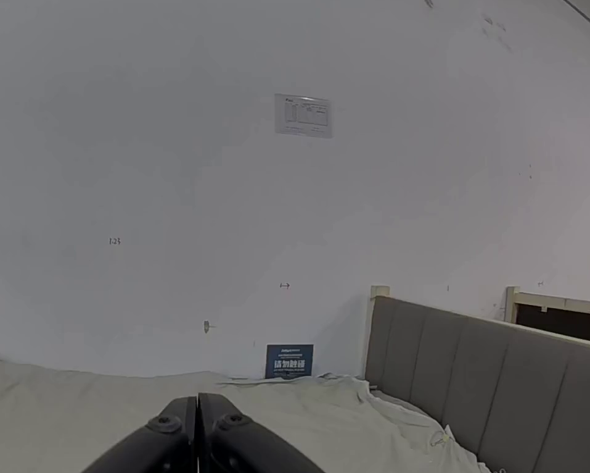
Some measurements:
the point at (241,313) depth from viewpoint (m): 1.20
farthest of the point at (359,237) and the point at (329,380): point at (359,237)
viewer distance to the point at (278,229) (m): 1.25
depth difference (the point at (493,126) farther than the point at (34,383)) (m): 0.81
sensor-to-point at (471,78) distance (m): 1.56
distance the point at (241,313) to the point at (34,383) (m): 0.73
est. distance the point at (278,229) to the point at (329,380) (m): 0.56
dist the point at (359,237) to the point at (493,126) (m): 0.98
